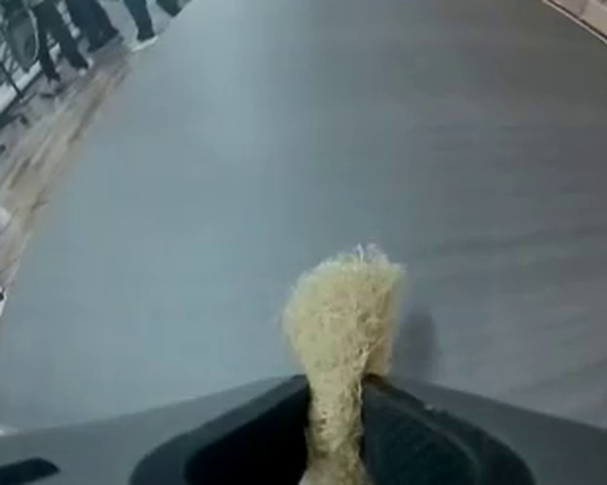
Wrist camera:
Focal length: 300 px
Between point [217, 93] and the straw-coloured loofah scrubber at [341, 316], the one that lies farther from the camera is point [217, 93].
Point [531, 379] sits 11.8 cm from the camera.
Seen from the camera, point [426, 278] lies at a depth of 15.5 cm.
The distance from the camera to point [259, 259] is 17.6 cm.
In this image, the depth of point [574, 182] is roughly 17.4 cm.
The distance between the lens and point [414, 438] is 7.0 cm.
The camera is separated from point [198, 64] by 32.9 cm.
